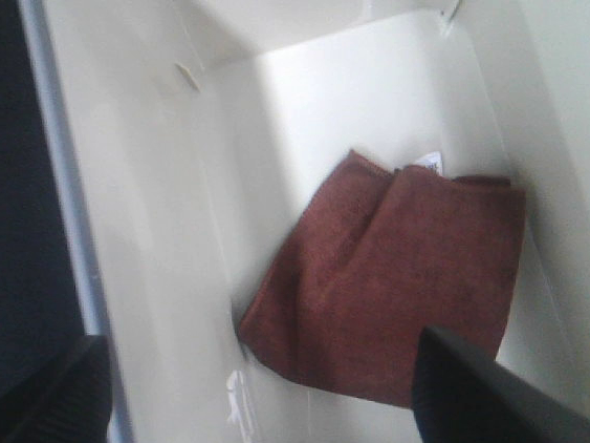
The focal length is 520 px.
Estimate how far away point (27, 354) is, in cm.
40.2
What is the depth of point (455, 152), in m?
0.37
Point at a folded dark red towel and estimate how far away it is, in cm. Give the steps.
Pixel: (384, 294)
Opposite edges: (276, 255), (510, 304)
Size in the image = sqrt((510 - 276)^2 + (304 - 255)^2) = 239 px
Actual size ≈ 15.3 cm
Depth = focal length * actual size / size in the image = 520 * 15.3 / 239 = 33.3 cm
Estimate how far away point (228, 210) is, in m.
0.39
